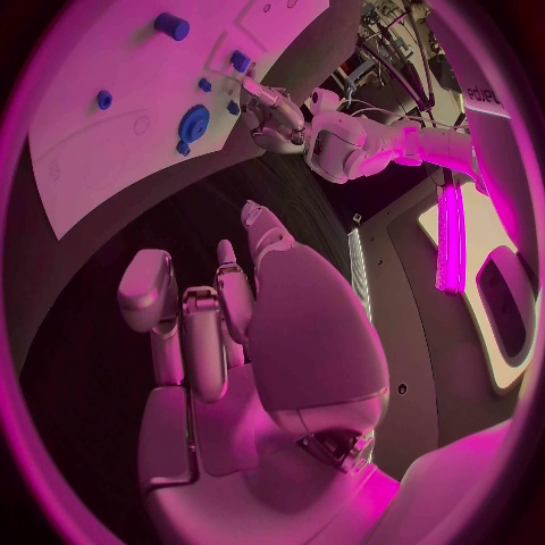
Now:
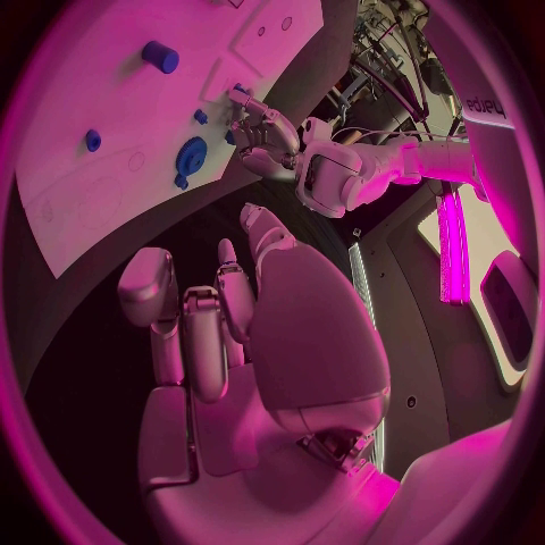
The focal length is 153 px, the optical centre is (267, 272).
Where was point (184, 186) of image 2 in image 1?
[186, 153]
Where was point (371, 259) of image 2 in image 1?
[370, 246]
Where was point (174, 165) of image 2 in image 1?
[177, 131]
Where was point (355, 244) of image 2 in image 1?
[355, 230]
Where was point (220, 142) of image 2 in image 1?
[223, 111]
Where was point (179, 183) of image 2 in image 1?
[181, 149]
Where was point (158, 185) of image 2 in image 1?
[161, 150]
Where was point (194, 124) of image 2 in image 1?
[198, 92]
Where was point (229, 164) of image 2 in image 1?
[231, 134]
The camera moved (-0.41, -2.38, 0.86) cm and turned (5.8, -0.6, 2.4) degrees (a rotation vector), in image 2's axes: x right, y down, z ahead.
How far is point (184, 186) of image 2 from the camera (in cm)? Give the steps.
In image 1: (186, 153)
Lens distortion: too large to triangulate
Depth by eye ≈ 24.4 cm
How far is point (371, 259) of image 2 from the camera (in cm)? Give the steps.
In image 1: (370, 246)
Lens distortion: too large to triangulate
Depth by eye ≈ 223.0 cm
